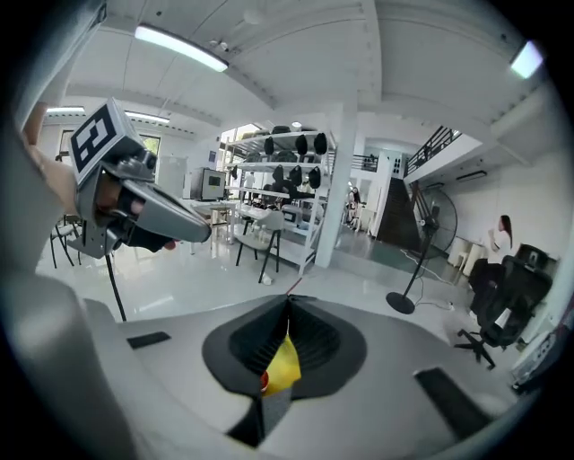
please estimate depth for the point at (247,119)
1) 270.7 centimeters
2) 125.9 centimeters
1

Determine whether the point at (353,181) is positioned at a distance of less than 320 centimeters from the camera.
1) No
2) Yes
1

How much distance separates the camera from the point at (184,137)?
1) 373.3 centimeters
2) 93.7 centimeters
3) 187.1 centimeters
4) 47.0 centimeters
1

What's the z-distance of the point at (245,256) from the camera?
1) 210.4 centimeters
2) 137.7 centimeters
1

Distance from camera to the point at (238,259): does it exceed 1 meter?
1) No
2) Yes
2

